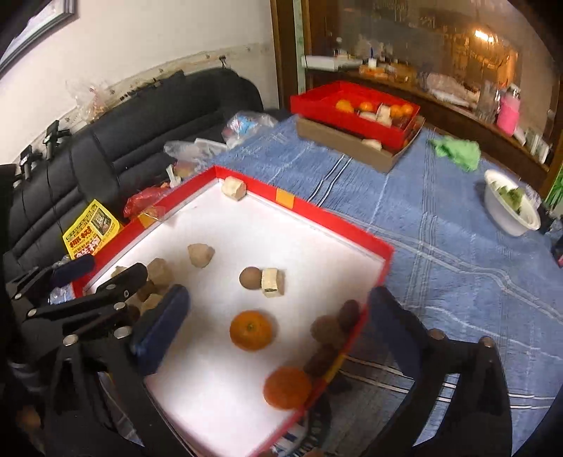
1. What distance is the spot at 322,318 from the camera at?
Roughly 15.8 centimeters.
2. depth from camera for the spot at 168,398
Roughly 12.3 centimeters.
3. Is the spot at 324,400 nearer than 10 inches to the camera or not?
Yes.
